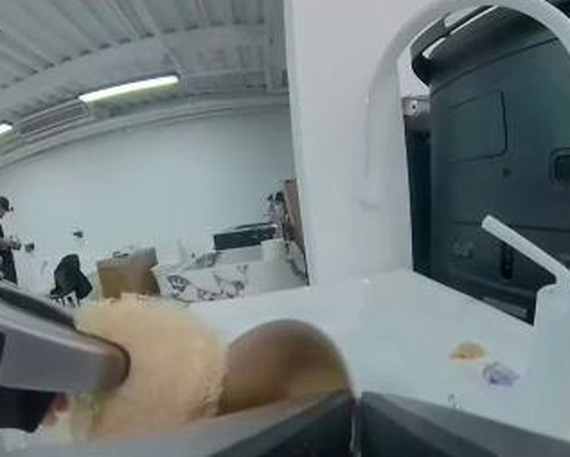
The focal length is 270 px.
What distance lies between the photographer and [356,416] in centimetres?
9.2

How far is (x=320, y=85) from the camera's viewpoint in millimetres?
559

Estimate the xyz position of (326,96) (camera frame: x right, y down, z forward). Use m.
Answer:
(0.078, -0.286, 0.562)

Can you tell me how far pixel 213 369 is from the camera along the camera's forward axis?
0.487 ft

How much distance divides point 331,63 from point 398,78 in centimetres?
15.9

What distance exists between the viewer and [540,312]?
13.8 cm

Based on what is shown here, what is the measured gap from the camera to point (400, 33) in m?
0.206

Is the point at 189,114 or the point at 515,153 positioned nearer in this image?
the point at 515,153

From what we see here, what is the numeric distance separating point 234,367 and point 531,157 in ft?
1.636

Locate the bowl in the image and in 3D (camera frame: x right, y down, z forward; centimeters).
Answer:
(265, 360), at (-1.3, 7.2, 14.3)

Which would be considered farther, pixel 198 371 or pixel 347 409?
pixel 198 371

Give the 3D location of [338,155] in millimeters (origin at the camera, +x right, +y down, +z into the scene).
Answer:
(110, -158, 572)

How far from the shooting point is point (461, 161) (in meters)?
0.481

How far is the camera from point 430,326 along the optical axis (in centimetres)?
33.0

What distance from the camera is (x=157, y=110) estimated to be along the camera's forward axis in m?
3.752

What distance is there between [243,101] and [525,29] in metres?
3.803

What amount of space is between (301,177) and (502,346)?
1.718 ft

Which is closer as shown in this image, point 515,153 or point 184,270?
point 515,153
